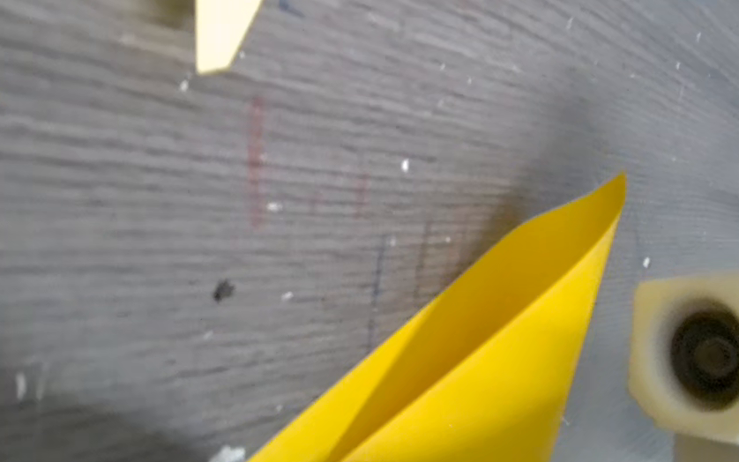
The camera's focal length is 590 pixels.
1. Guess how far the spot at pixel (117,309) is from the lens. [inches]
roughly 2.9in
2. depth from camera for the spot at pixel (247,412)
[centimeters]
roughly 9.7cm
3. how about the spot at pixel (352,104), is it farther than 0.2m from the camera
no
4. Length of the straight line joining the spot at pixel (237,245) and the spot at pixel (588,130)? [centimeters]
roughly 13.1cm
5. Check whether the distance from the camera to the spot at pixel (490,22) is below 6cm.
no
